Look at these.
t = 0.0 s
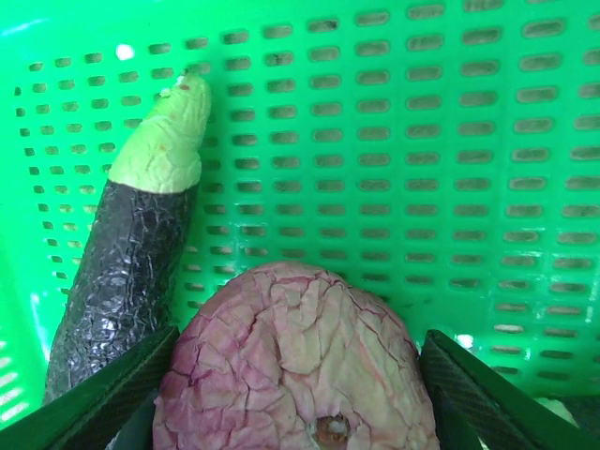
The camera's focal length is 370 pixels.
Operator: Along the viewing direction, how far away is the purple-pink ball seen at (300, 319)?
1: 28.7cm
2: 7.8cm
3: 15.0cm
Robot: 2: 7.8cm
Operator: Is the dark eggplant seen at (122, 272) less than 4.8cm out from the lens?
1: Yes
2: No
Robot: 2: No
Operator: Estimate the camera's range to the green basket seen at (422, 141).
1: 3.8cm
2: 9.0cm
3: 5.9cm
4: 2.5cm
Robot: 2: 9.0cm
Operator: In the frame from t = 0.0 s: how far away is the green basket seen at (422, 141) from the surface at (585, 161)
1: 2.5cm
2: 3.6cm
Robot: 2: 3.6cm
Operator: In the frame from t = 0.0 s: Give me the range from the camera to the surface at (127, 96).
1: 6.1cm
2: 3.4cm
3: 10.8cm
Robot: 3: 10.8cm
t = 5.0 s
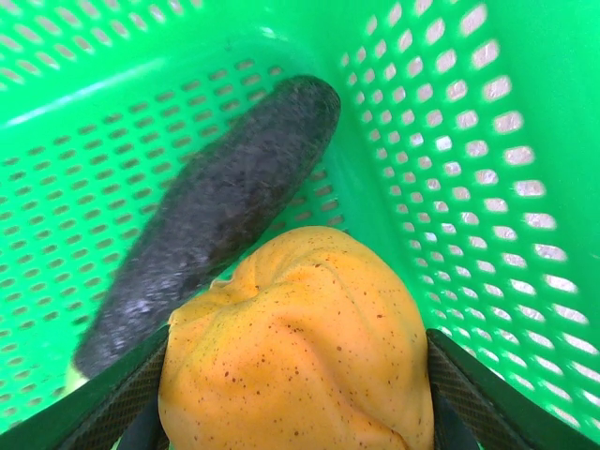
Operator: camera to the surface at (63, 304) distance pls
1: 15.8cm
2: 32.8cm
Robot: 1: 15.8cm
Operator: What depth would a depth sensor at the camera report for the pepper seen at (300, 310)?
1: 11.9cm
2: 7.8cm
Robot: 2: 7.8cm
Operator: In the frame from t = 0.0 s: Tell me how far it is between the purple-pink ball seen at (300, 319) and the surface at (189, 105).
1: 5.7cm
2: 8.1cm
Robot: 1: 5.7cm
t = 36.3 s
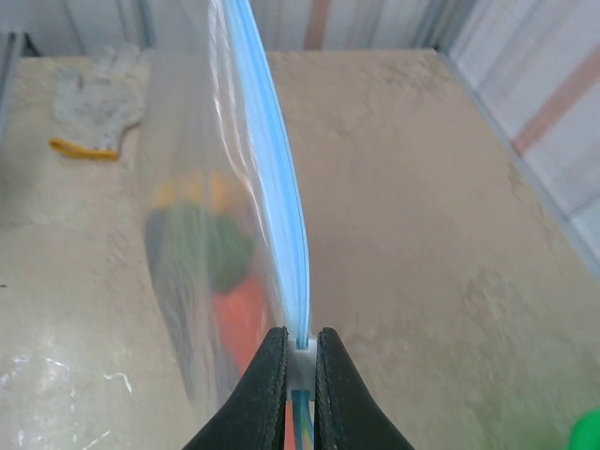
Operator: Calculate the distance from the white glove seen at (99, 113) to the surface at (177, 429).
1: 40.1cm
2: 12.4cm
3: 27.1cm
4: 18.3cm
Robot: 1: 40.1cm
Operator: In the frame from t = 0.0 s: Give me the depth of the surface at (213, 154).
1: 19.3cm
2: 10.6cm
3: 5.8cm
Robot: 2: 10.6cm
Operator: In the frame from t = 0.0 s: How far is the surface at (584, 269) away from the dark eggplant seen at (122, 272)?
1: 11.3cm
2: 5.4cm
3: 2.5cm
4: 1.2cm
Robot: 1: 11.3cm
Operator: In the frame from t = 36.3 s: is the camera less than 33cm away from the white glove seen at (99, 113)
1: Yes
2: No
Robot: 2: No
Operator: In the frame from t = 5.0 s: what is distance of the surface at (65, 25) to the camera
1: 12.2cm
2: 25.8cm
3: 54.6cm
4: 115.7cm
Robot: 1: 12.2cm
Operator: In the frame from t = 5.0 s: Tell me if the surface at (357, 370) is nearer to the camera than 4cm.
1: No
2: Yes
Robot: 1: No
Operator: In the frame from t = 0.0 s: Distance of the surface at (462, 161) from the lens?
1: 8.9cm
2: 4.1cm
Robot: 1: 8.9cm
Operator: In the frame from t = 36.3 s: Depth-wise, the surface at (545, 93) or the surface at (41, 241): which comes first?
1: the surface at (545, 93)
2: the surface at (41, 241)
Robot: 2: the surface at (41, 241)
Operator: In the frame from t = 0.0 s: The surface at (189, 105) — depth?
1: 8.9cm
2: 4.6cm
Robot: 1: 8.9cm
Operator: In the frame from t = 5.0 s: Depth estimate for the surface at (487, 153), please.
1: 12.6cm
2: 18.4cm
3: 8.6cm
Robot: 3: 8.6cm
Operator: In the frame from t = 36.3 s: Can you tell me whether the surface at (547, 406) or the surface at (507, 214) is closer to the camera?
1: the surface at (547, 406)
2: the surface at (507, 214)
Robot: 1: the surface at (547, 406)
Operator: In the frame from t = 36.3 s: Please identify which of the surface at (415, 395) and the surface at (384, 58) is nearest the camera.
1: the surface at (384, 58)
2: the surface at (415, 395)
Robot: 2: the surface at (415, 395)
